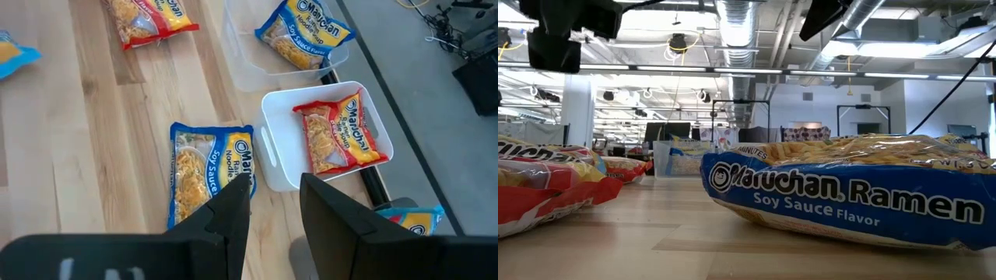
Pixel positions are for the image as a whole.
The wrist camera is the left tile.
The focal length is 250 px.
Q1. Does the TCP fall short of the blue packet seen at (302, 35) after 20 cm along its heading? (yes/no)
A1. Yes.

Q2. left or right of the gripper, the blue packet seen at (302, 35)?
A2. Right, no doubt.

